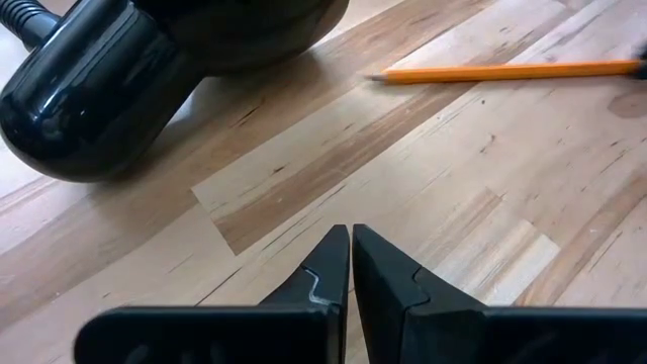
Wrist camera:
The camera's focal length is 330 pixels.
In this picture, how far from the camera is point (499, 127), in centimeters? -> Its depth is about 17.8 cm.
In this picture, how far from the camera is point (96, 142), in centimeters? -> Its depth is about 14.0 cm.
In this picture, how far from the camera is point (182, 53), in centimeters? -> Its depth is about 14.6 cm.
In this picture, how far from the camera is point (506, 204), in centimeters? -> Its depth is about 15.5 cm.
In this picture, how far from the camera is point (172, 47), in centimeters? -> Its depth is about 14.3 cm.
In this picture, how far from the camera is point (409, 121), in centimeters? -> Its depth is about 18.1 cm.
